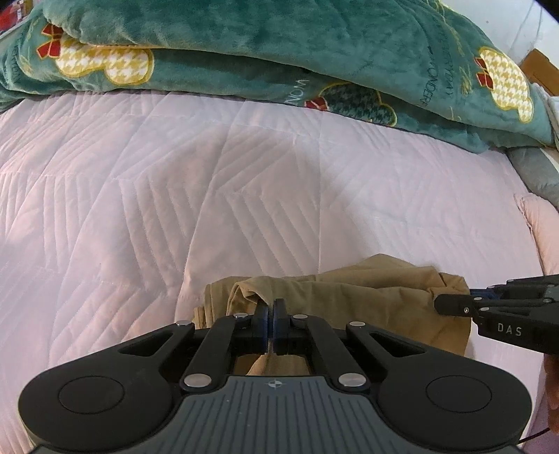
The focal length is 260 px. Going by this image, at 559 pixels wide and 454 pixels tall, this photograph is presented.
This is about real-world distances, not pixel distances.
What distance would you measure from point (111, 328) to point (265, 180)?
232mm

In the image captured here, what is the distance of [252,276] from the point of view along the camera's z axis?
9.75 inches

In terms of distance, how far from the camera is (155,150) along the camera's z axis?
29.7cm

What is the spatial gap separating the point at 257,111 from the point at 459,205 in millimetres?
380

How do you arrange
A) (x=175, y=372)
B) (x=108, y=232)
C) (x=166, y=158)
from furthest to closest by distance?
(x=166, y=158) → (x=108, y=232) → (x=175, y=372)

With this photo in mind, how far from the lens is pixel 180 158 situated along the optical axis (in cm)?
29.8

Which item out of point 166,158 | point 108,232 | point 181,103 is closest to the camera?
point 108,232

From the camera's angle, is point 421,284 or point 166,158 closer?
point 421,284

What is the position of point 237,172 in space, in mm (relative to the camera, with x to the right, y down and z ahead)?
(-46, -84, 305)

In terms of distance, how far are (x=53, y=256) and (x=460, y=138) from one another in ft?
2.47

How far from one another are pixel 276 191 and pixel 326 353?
0.25 meters

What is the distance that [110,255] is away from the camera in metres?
0.22

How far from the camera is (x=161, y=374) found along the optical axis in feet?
0.20

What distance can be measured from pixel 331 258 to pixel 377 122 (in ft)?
1.02

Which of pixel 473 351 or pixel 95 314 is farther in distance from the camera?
pixel 473 351

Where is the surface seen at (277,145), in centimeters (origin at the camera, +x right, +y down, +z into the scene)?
(0.3, -13.2, 34.3)

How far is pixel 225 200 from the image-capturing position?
0.926ft

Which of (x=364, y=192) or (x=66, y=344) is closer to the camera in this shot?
(x=66, y=344)

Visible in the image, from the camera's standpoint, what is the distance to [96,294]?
0.20 metres

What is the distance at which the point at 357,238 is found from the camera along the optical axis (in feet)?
0.98

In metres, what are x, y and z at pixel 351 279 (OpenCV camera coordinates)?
(0.067, 0.032, 0.227)

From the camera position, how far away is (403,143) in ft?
1.39

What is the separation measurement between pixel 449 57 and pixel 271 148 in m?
0.40
